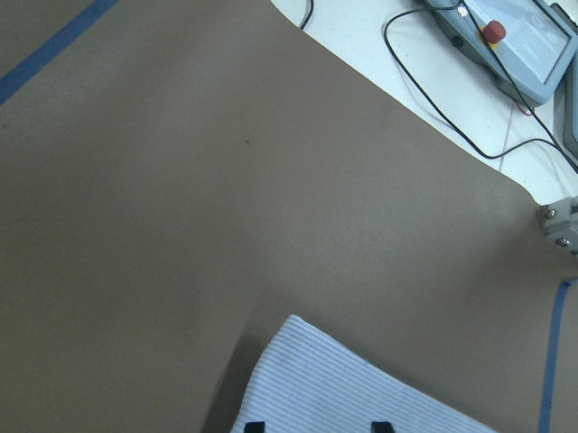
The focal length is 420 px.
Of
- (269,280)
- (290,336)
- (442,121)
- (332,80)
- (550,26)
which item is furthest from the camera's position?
(550,26)

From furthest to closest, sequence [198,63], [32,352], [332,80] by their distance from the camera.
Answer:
1. [332,80]
2. [198,63]
3. [32,352]

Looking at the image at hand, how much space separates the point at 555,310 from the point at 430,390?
0.480 feet

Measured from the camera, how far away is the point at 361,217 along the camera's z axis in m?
0.284

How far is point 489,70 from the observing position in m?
0.598

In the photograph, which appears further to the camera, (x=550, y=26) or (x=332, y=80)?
(x=550, y=26)

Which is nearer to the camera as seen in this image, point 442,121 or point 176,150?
point 176,150

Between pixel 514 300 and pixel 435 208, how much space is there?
92 millimetres

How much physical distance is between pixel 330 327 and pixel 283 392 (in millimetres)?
52

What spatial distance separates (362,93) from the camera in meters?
0.325

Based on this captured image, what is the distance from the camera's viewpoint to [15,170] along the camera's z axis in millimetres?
206

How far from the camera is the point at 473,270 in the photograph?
1.018 feet

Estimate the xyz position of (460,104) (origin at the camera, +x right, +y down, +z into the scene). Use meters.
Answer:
(0.221, -0.149, 0.545)

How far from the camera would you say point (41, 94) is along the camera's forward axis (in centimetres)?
22.4

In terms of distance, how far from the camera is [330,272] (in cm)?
26.0

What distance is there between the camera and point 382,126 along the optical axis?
0.322 metres

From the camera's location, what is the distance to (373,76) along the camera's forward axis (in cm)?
49.6

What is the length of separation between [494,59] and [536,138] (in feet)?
0.423

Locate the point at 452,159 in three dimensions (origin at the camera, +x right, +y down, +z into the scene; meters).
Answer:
(0.133, -0.049, 0.342)

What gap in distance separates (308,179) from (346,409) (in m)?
0.139

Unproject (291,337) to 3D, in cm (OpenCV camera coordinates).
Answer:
(0.1, 6.1, 21.6)

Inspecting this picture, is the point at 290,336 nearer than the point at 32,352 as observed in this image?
No

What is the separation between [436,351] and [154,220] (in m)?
0.194
